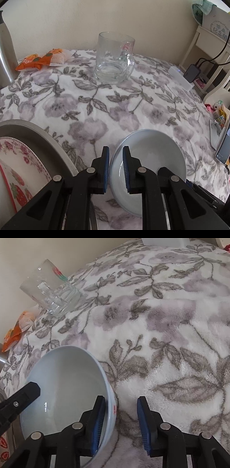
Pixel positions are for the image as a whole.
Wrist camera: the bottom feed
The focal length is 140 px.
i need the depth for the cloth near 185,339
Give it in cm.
12.7
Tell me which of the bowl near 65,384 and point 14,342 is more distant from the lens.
point 14,342
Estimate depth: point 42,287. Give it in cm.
21.0
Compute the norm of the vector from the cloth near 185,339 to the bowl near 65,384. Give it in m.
0.140
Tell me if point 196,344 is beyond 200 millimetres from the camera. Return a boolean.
false
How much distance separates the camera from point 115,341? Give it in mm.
169
